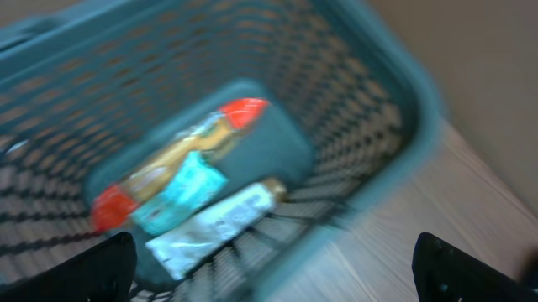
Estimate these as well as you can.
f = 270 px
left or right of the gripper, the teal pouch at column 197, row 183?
Left
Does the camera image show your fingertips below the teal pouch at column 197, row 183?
Yes
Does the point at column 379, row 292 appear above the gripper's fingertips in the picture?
No
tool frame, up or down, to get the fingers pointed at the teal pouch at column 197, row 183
Down
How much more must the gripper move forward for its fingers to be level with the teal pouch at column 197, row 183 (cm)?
29 centimetres
